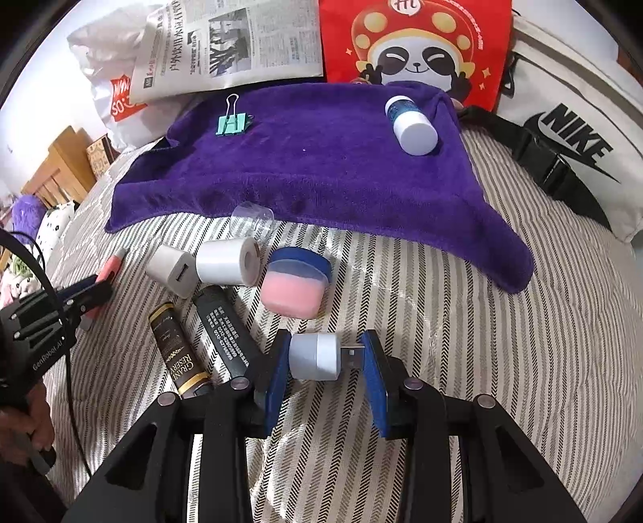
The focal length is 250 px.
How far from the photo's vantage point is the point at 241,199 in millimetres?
159

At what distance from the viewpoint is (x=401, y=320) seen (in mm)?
130

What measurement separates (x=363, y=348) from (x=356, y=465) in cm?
6.1

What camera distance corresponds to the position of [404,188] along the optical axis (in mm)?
129

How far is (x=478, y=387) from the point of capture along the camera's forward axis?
4.10 inches

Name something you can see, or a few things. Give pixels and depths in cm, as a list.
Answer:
- white charger plug [171, 272]: 13.1 cm
- striped bedspread [502, 362]: 10.8 cm
- white tape roll [229, 266]: 12.8 cm
- small white USB night-light [316, 357]: 10.3 cm
- blue lid [306, 259]: 13.2 cm

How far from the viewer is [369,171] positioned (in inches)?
7.41

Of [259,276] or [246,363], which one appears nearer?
[246,363]

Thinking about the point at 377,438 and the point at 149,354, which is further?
the point at 149,354

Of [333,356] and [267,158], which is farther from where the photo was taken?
[267,158]

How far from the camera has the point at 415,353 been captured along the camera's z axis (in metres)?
0.119

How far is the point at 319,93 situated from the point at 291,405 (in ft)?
1.055

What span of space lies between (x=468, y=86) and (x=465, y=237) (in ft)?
0.786

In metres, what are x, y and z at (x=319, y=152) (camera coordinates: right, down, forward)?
(-0.007, -0.111, 0.208)

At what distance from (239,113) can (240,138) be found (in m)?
0.074

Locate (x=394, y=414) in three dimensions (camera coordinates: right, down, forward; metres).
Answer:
(0.021, 0.043, 0.064)

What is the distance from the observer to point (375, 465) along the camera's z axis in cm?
9.1

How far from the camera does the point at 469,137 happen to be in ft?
0.744
